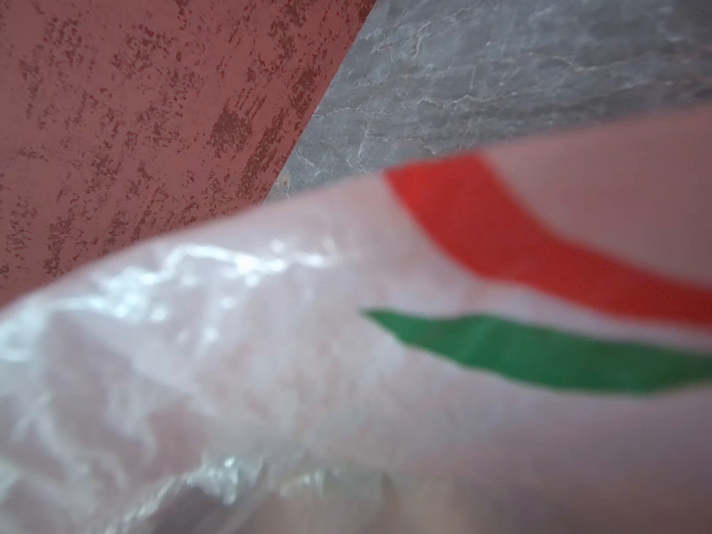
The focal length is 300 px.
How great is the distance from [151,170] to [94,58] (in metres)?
0.080

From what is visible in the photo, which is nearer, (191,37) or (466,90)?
(466,90)

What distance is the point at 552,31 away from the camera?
0.129 m

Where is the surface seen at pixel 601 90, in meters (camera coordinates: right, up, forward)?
(0.094, 0.063, 0.110)

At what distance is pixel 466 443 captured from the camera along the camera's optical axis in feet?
0.340

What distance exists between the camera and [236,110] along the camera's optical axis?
0.279 metres

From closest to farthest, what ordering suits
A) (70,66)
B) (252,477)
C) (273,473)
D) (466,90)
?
(252,477)
(273,473)
(466,90)
(70,66)

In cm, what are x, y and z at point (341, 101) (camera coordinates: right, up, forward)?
(-1.1, 12.0, 23.1)

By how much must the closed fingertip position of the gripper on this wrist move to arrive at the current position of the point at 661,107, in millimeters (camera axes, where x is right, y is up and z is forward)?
(101, 98, 1)

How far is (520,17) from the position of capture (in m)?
0.141

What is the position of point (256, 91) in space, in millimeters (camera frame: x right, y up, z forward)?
(-92, 153, 278)

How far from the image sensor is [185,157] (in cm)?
27.8

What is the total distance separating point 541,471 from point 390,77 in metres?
0.209

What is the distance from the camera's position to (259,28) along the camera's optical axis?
0.255 m

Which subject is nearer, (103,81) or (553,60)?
(553,60)

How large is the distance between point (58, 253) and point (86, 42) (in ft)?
0.535

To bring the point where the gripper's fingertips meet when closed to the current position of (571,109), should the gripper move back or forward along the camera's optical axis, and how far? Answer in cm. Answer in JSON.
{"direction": "forward", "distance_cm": 2.0}

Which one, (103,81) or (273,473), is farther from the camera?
(103,81)

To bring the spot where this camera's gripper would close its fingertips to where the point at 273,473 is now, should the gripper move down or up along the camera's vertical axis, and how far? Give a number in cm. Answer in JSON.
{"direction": "down", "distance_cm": 2.7}

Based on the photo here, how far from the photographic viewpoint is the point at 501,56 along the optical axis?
14.4 centimetres

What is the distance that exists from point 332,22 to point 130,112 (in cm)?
19.1

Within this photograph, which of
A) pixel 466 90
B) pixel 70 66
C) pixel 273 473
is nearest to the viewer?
pixel 273 473

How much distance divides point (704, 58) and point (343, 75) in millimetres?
207

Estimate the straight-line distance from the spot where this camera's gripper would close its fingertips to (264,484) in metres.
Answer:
0.052

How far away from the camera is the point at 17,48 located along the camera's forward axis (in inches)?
7.82

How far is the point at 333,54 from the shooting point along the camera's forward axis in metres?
0.295

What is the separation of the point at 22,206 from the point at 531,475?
36.3 centimetres
